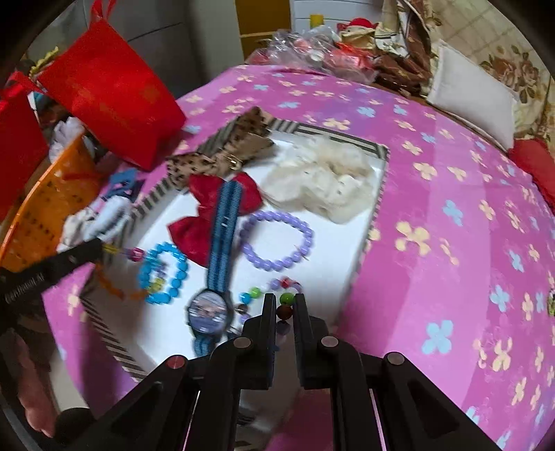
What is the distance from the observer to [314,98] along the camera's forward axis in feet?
1.273

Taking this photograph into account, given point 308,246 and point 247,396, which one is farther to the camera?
point 308,246

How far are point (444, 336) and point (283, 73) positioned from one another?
71.9cm

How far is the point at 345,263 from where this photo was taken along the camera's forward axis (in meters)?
0.187

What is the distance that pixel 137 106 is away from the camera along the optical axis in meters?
0.198

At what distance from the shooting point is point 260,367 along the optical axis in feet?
0.226

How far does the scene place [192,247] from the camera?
0.193 metres

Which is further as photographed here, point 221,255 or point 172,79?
point 172,79

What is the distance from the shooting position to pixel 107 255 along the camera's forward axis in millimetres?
174

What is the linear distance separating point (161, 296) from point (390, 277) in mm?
216

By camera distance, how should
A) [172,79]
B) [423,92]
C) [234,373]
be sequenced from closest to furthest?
1. [234,373]
2. [423,92]
3. [172,79]

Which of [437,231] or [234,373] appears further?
[437,231]

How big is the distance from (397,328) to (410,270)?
6.0cm

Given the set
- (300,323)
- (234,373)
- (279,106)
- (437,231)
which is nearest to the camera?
(234,373)

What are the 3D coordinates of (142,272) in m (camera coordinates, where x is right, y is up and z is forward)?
(-0.144, -0.028, 0.190)

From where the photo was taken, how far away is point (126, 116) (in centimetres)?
19.3

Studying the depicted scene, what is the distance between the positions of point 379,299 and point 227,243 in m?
0.139

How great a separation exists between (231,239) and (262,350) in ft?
0.357

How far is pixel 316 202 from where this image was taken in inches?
7.88

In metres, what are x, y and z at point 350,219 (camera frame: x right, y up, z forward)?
(0.072, 0.027, 0.207)

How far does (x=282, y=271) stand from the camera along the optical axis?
0.611ft

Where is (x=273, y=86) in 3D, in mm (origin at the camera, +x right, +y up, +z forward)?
(-16, 400, 428)

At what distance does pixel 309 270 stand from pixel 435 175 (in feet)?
0.821
